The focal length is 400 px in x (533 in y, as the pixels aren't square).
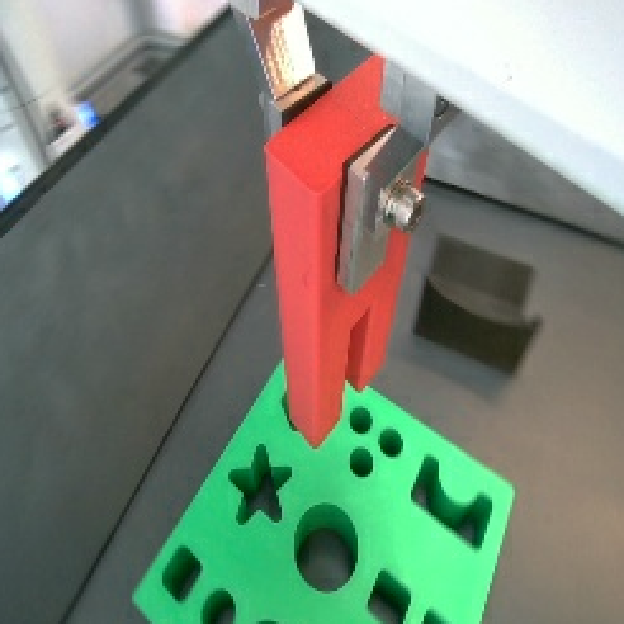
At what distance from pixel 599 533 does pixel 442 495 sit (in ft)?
0.521

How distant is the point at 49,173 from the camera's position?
1.317 ft

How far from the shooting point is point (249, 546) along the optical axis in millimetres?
322

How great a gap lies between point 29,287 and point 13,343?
0.131 ft

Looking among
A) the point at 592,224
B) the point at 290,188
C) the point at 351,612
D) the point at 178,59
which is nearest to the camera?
the point at 290,188

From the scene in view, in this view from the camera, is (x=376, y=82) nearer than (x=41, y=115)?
Yes

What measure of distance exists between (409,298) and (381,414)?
0.173 metres

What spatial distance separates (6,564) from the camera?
31.6cm

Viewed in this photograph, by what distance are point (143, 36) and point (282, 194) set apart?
1.049m

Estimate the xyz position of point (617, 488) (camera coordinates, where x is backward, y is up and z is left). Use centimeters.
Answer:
(-39.1, -13.0, -29.9)

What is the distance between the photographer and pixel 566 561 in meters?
0.360

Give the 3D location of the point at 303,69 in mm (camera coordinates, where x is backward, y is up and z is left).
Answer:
(-128, 59, 3)

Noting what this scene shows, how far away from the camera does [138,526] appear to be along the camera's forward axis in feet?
1.240

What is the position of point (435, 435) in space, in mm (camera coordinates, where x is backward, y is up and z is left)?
(-368, -85, -113)

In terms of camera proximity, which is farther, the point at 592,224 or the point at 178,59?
the point at 592,224

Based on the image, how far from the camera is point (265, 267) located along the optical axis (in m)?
0.546

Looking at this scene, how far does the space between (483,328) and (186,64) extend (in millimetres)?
429

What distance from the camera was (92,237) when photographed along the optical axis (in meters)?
0.394

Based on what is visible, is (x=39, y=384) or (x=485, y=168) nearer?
(x=39, y=384)

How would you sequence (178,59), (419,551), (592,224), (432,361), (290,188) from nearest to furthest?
(290,188) → (419,551) → (432,361) → (178,59) → (592,224)

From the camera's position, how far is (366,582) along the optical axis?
308 mm

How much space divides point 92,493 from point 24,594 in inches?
2.91

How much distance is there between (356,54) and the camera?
646mm
